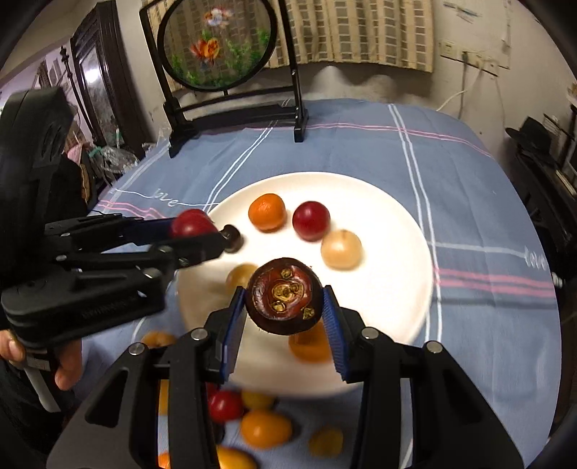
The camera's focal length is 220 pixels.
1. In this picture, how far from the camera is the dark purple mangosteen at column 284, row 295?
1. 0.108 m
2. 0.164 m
1.
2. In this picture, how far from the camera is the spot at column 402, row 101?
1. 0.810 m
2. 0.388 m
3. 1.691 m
1.
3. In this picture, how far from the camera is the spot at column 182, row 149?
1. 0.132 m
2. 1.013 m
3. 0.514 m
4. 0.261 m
3.
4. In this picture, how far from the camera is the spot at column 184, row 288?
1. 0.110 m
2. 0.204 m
2.
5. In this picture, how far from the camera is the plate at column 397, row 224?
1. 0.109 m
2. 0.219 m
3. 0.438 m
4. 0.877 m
2.
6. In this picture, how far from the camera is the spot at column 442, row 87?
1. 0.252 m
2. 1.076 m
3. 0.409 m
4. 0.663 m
4.
